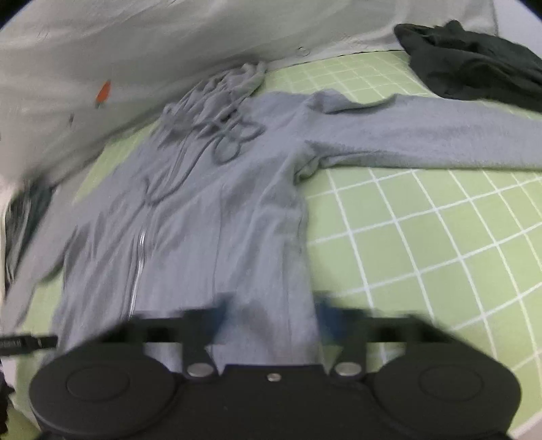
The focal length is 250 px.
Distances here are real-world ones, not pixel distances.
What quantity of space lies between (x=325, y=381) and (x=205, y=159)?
29.5 cm

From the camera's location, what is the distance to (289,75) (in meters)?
0.408

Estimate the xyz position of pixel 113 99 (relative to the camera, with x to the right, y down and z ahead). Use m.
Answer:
(-0.374, -0.310, 0.423)

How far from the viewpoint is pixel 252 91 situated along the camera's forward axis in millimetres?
372

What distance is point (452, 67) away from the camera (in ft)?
0.741

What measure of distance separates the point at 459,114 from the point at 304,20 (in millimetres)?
364

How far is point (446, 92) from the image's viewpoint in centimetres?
25.5

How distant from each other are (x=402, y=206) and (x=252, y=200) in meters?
0.126

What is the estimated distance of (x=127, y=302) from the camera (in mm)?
199

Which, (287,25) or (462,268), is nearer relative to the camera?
(462,268)

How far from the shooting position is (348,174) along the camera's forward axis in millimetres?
222

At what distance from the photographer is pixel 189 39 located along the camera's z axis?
14.33 inches

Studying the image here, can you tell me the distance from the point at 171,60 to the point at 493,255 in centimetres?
59.4

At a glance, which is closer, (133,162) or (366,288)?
(366,288)

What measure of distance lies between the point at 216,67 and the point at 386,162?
0.433 meters

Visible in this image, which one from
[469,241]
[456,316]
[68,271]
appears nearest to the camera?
[456,316]

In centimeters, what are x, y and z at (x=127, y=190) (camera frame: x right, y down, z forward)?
(-22.1, -6.6, 32.3)

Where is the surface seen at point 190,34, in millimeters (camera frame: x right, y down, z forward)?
(-169, -393, 355)

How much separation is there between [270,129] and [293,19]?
0.321 m

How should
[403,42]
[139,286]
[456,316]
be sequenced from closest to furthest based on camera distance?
[456,316]
[139,286]
[403,42]

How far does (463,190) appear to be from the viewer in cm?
17.7

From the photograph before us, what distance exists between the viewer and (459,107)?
23.6cm

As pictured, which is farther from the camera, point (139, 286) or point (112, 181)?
point (112, 181)
